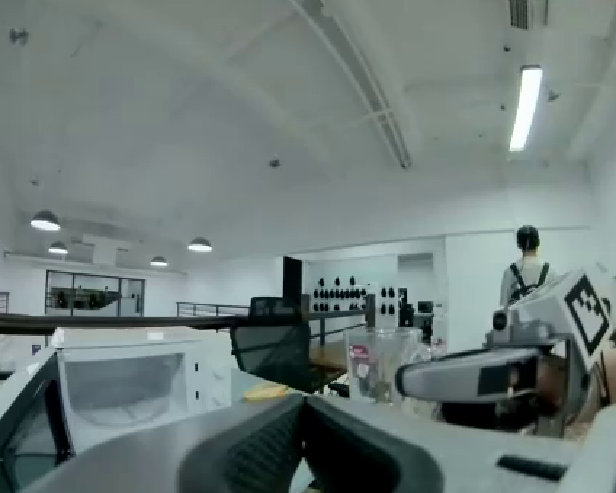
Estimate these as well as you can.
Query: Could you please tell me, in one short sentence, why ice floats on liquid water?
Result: Ice floats because it is less dense than liquid water.
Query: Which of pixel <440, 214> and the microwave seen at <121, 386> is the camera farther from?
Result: pixel <440, 214>
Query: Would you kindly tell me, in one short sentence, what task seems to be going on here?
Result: A gripper seems to be working at a table with a microwave and a clear container, though the exact task isn't clear.
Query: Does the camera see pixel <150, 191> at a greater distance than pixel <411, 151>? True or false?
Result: true
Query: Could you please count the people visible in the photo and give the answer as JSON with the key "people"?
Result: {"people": 1}
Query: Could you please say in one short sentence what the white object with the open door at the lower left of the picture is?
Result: It is a microwave.
